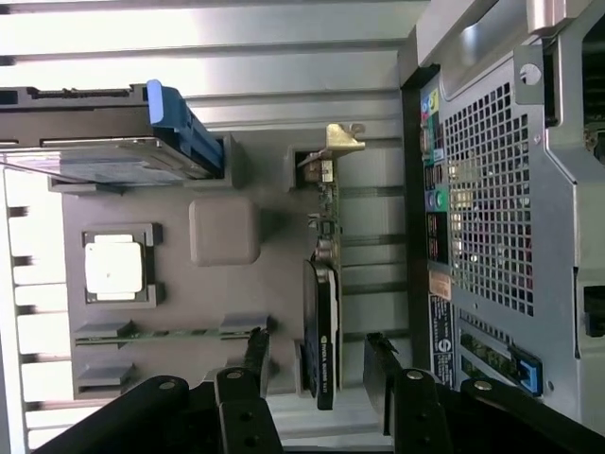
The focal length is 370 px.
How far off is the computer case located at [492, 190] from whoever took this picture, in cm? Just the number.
19.8

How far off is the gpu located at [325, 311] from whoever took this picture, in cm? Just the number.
22.4

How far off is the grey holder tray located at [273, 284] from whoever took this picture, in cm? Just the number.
30.1

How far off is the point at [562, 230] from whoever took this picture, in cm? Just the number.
14.5

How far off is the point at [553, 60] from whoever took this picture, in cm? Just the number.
15.4

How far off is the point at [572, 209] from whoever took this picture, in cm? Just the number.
13.9

